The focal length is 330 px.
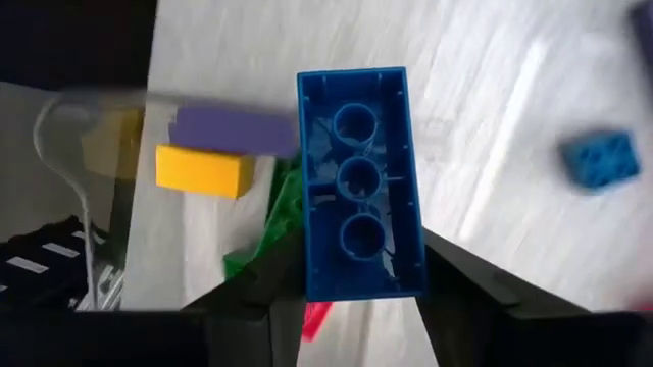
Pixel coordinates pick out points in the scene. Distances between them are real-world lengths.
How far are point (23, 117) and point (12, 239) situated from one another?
1041 mm

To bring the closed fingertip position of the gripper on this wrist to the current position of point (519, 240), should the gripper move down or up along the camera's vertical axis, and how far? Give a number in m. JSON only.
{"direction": "down", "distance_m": 0.023}

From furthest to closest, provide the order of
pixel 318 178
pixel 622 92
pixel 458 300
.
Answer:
pixel 622 92
pixel 318 178
pixel 458 300

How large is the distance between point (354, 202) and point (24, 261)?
1.588ft

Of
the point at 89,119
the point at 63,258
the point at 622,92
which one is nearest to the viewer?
the point at 622,92

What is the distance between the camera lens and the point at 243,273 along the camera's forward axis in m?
0.070

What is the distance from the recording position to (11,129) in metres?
1.173

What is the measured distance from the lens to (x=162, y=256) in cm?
29.1

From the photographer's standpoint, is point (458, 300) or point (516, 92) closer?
point (458, 300)

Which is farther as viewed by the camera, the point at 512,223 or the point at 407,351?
the point at 407,351

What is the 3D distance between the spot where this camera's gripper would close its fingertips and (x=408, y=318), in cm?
19.3

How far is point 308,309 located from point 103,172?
0.682ft

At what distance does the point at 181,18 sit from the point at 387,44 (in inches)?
5.92

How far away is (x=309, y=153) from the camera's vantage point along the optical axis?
0.097 meters

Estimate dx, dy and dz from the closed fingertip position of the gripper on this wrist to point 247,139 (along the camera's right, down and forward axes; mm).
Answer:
(-61, -47, 101)

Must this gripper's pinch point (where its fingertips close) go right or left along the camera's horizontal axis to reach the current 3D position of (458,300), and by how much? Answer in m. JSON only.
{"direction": "right", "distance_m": 0.019}

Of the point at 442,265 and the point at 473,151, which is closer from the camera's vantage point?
the point at 442,265

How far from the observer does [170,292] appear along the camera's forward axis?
11.77 inches

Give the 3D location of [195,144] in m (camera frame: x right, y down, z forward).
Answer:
(-0.087, -0.026, 0.218)

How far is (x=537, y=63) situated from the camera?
0.212 m

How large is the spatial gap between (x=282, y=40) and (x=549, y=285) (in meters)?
0.267

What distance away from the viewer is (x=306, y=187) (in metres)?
0.090

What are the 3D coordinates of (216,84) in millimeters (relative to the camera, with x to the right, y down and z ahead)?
(-82, -75, 247)

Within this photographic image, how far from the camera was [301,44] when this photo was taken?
23.1 centimetres

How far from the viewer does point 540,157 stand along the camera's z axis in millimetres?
225

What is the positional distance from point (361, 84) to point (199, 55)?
190mm

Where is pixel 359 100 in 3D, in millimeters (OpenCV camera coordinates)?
(10, -27, 106)
